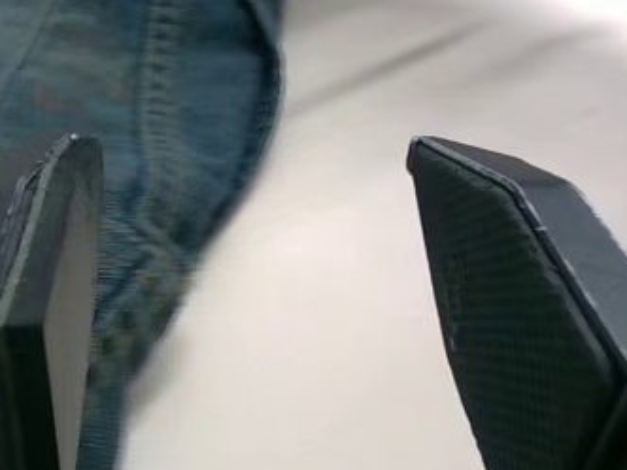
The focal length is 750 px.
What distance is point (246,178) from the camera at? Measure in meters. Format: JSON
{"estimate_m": 0.235}
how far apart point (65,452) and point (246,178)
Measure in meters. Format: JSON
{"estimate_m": 0.172}
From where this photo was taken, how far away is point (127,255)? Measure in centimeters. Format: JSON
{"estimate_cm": 18.7}
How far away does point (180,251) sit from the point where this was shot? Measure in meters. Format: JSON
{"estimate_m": 0.199}
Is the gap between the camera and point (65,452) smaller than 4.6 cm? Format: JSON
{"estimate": false}
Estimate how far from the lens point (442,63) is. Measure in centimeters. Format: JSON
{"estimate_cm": 33.4}
